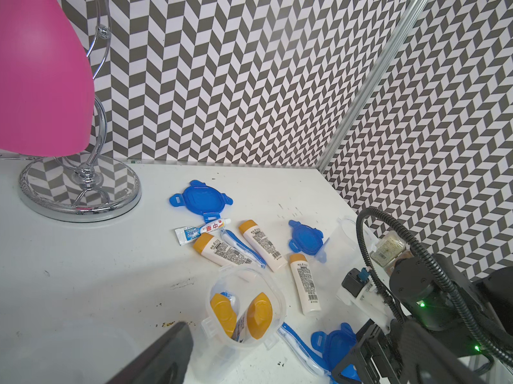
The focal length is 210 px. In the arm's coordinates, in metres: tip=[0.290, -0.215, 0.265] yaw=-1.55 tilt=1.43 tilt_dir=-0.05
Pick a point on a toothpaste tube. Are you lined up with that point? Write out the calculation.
Toothpaste tube: pixel (187, 234)
Spot straight below the gripper: below the picture
Gap right in the picture ≈ -0.088 m
Gap up in the picture ≈ 0.240 m
Picture right, in the arm's axes = (cos(yaw), sin(yaw)) = (cos(-1.55), sin(-1.55)) = (0.021, -1.000)
Picture up, in the arm's axes = (-sin(yaw), cos(yaw)) = (1.000, 0.021)
Move = gap right × picture right + gap up × picture up = -0.088 × (0.021, -1.000) + 0.240 × (1.000, 0.021) = (0.238, 0.093) m
New position = tip + move = (0.290, -0.215) + (0.238, 0.093) = (0.528, -0.122) m
Length of the move = √(0.238² + 0.093²) = 0.256 m
Lined up (within 0.02 m)? 0.256 ≥ 0.02, so no
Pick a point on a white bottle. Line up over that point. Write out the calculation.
White bottle: pixel (302, 276)
Spot straight below the gripper: below the picture
Gap right in the picture ≈ 0.142 m
Gap up in the picture ≈ 0.223 m
Picture right, in the arm's axes = (cos(yaw), sin(yaw)) = (cos(-1.55), sin(-1.55)) = (0.021, -1.000)
Picture up, in the arm's axes = (-sin(yaw), cos(yaw)) = (1.000, 0.021)
Move = gap right × picture right + gap up × picture up = 0.142 × (0.021, -1.000) + 0.223 × (1.000, 0.021) = (0.226, -0.137) m
New position = tip + move = (0.290, -0.215) + (0.226, -0.137) = (0.516, -0.352) m
Length of the move = √(0.226² + (-0.137)²) = 0.264 m
Lined up before moving (within 0.02 m)? 0.264 ≥ 0.02, so no
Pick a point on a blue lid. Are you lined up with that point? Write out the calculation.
Blue lid: pixel (202, 199)
Spot straight below the gripper: below the picture
Gap right in the picture ≈ -0.092 m
Gap up in the picture ≈ 0.334 m
Picture right, in the arm's axes = (cos(yaw), sin(yaw)) = (cos(-1.55), sin(-1.55)) = (0.021, -1.000)
Picture up, in the arm's axes = (-sin(yaw), cos(yaw)) = (1.000, 0.021)
Move = gap right × picture right + gap up × picture up = -0.092 × (0.021, -1.000) + 0.334 × (1.000, 0.021) = (0.332, 0.099) m
New position = tip + move = (0.290, -0.215) + (0.332, 0.099) = (0.622, -0.116) m
Length of the move = √(0.332² + 0.099²) = 0.346 m
Lined up (within 0.02 m)? 0.346 ≥ 0.02, so no
